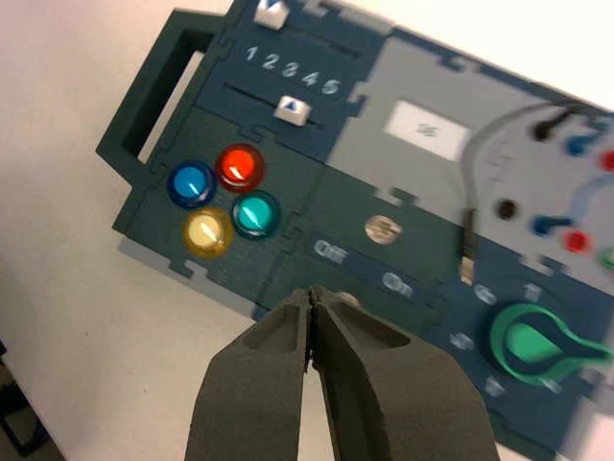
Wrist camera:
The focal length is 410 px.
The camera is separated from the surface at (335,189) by 267 millimetres.
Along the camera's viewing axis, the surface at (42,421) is 334 millimetres out.
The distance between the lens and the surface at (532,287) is 258 millimetres.
